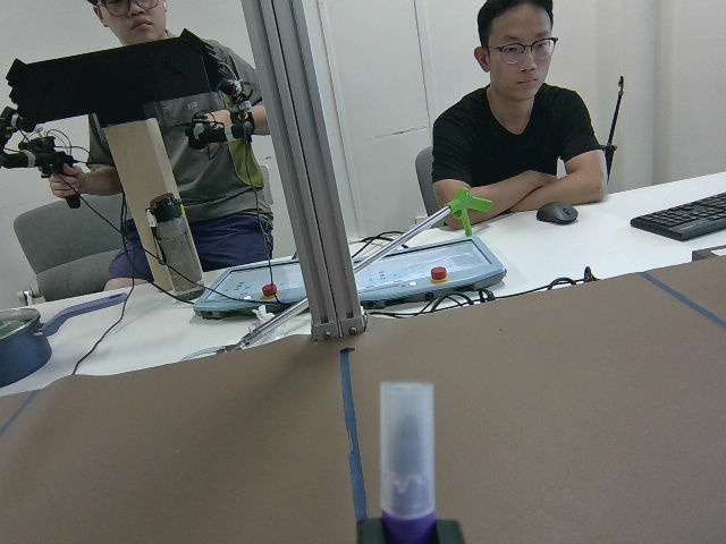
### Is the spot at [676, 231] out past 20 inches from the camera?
yes

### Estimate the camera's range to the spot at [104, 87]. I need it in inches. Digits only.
43.7

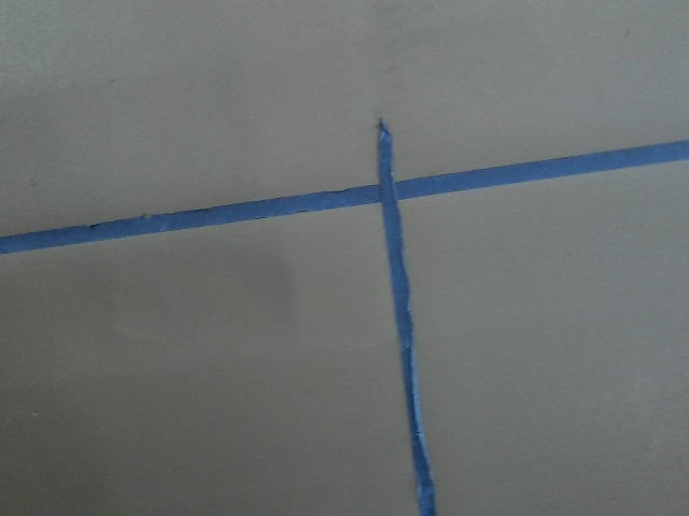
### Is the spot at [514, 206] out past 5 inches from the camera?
yes

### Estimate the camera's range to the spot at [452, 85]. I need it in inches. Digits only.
10.7

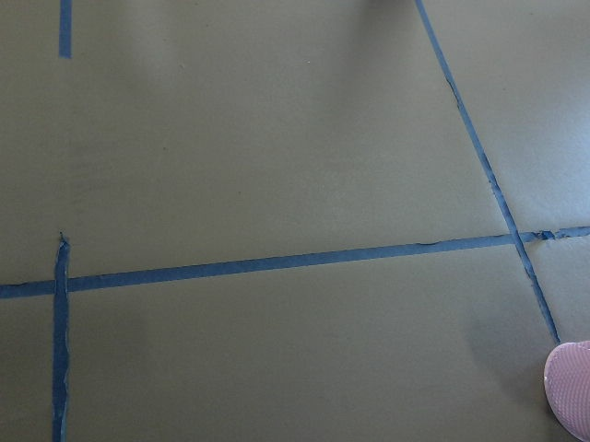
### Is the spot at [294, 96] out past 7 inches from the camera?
yes

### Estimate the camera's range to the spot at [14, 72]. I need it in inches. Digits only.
14.1

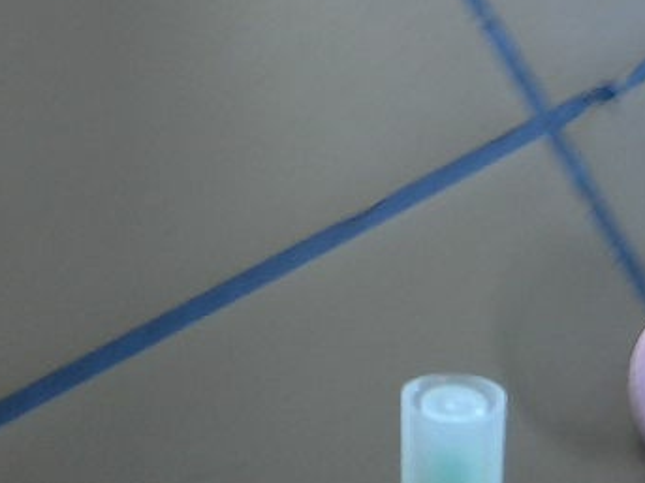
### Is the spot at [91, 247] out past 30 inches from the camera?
no

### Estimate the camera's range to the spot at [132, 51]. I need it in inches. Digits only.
16.3

